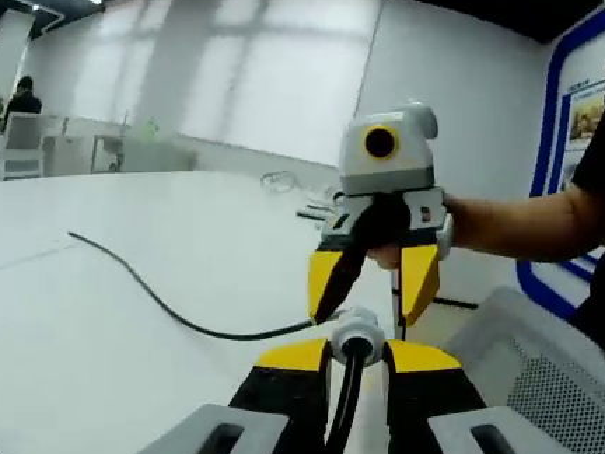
Ranking the gland at (355, 336) and the point at (318, 146) by distance from the camera, which comes out farther? -> The point at (318, 146)
Ranking the point at (290, 58) and the point at (439, 372) by distance from the camera, which comes out farther? -> The point at (290, 58)
Ranking the point at (129, 283) and the point at (179, 266) by distance from the camera, which comes out farther? -> The point at (179, 266)
Ranking the point at (186, 98) and the point at (462, 104) by distance from the camera, which comes out farther? -> The point at (186, 98)
The gland at (355, 336) is how far from the point at (186, 98) (feet)? -> 10.3 feet
Please estimate how far the point at (290, 58) lies from the point at (318, 146). Answer in feet. -> 2.9 feet
